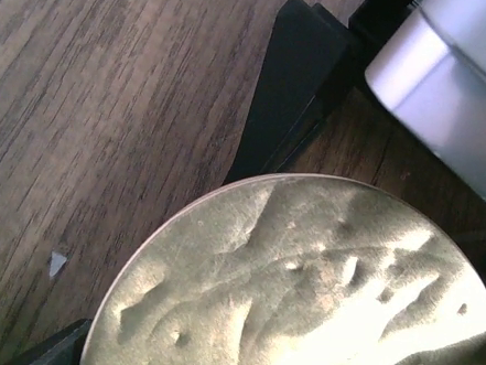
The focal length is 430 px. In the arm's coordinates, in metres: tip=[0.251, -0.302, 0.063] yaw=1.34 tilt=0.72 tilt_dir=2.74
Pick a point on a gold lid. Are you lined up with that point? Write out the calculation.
Gold lid: at (294, 326)
Spot straight below the gripper: (301, 343)
Error right in the picture ≈ -0.003 m
Error up in the picture ≈ 0.004 m
Picture right, in the arm's axes = (cos(yaw), sin(yaw)) = (cos(1.34), sin(1.34)) = (0.229, 0.973)
Picture up, in the arm's axes = (-sin(yaw), cos(yaw)) = (-0.973, 0.229)
Move = error right × picture right + error up × picture up = -0.003 × (0.229, 0.973) + 0.004 × (-0.973, 0.229) = (-0.005, -0.002) m
Goal = tip + move = (0.251, -0.302) + (-0.005, -0.002) = (0.246, -0.304) m
Distance to move = √((-0.005)² + (-0.002)²) = 0.005 m
Lined up (within 0.02 m)? 0.005 < 0.02, so yes
